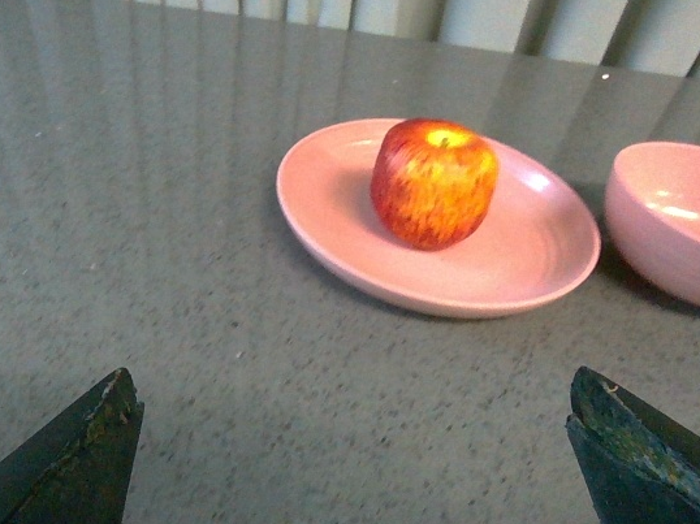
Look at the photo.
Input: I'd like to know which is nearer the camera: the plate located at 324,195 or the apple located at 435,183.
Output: The nearer one is the apple.
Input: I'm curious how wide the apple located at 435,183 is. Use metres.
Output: Maybe 0.067 metres.
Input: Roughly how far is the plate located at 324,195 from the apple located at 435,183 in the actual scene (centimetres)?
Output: roughly 8.8 centimetres
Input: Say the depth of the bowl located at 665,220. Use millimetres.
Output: 264 millimetres from the camera.
